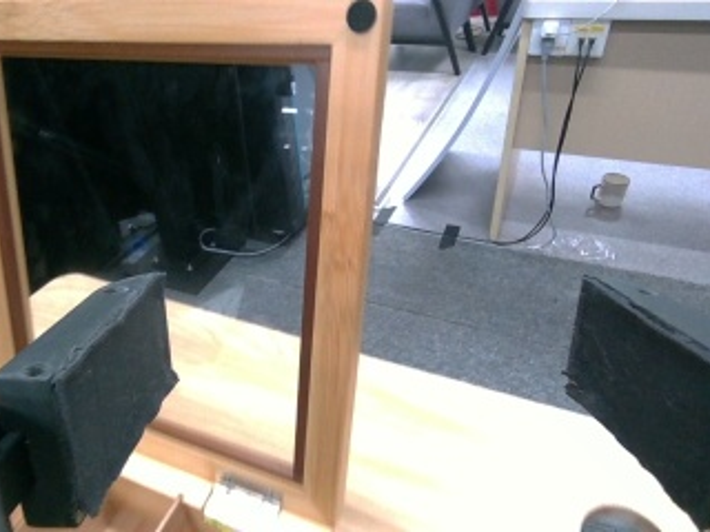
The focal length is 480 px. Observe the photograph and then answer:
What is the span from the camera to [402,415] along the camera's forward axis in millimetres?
359

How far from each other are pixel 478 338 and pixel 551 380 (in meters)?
0.202

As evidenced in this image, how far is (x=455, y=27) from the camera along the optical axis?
306.0cm

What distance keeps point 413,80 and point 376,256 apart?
5.615 ft

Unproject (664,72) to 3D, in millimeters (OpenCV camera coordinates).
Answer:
(740, -466, 1188)

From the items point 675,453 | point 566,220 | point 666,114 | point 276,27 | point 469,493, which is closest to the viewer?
point 675,453

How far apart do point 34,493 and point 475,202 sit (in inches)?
72.33

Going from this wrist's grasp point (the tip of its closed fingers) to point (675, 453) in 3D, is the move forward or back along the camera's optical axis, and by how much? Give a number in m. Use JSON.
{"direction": "back", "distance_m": 0.041}

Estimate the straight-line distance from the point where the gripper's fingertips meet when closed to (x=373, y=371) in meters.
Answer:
0.292

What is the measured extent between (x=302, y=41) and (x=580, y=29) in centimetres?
123.7

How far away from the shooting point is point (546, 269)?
149.3cm

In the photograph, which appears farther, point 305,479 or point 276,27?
point 305,479

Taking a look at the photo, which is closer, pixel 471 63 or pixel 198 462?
pixel 198 462

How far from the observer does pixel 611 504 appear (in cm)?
30.5

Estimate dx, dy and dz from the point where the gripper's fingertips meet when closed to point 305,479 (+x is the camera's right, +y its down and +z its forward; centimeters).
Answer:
(-2.7, 9.5, 11.4)

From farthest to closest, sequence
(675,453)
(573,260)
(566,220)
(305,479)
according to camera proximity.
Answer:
(566,220) → (573,260) → (305,479) → (675,453)

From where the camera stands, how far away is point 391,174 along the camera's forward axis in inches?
79.10

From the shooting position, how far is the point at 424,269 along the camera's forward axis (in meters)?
1.521

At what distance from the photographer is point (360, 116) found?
174 mm

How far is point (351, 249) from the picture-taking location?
19.1 centimetres

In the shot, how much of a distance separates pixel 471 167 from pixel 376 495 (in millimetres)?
1860

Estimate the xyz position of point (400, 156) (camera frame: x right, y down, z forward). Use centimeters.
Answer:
(19.7, -48.3, 213.1)

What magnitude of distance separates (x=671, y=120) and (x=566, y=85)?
0.271m

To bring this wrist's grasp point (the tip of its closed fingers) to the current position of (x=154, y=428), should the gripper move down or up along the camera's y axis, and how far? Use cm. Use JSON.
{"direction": "down", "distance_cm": 8.2}

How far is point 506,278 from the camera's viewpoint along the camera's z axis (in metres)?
1.469

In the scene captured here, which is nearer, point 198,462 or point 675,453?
point 675,453

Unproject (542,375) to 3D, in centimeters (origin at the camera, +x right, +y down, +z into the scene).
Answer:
(44.7, 26.3, 117.7)
